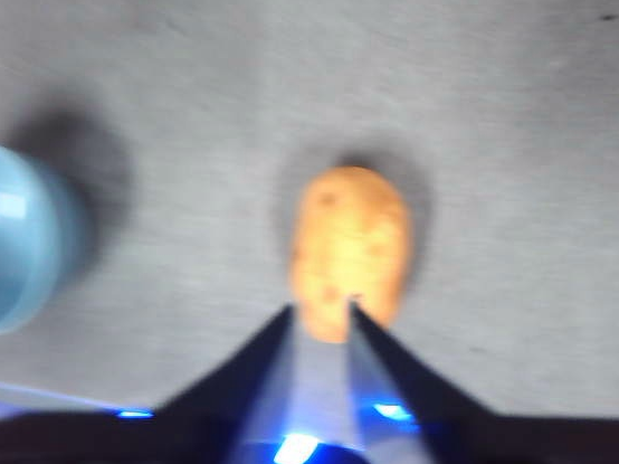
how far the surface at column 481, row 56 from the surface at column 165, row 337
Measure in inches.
10.4 in
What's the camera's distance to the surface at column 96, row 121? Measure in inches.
13.6 in
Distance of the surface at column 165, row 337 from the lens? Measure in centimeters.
34.5 cm
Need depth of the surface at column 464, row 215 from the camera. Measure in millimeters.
282 mm
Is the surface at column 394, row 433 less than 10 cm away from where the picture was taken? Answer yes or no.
yes
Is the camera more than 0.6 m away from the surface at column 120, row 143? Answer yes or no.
no
